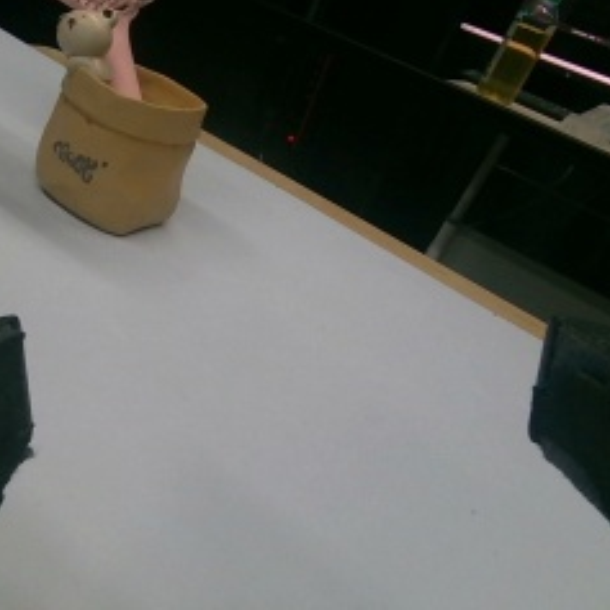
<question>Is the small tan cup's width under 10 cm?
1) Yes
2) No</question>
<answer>1</answer>
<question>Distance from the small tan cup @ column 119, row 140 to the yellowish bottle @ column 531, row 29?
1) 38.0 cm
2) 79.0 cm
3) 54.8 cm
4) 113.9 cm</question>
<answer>4</answer>
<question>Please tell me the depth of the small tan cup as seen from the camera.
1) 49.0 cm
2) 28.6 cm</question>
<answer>2</answer>
